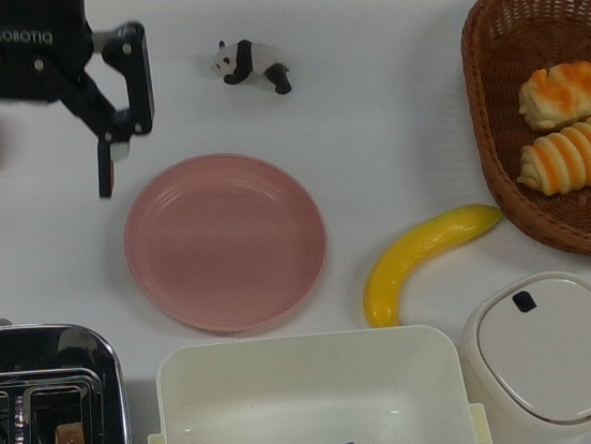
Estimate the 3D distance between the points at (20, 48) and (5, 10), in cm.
4.0
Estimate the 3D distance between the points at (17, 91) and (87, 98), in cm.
4.1
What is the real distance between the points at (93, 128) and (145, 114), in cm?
3.2
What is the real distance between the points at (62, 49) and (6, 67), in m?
0.035
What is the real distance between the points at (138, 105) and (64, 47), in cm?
5.3
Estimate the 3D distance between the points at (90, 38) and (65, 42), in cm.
1.5
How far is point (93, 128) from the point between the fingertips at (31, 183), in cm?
6.4
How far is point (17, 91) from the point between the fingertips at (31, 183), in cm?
6.8
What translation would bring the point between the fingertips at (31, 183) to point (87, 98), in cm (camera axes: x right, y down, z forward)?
4.2, -4.2, -5.0
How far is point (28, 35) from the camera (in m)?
0.534
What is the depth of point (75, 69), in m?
0.547
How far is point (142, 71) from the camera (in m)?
0.558
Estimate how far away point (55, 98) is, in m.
0.558
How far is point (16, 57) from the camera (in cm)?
54.2
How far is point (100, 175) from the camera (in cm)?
58.8
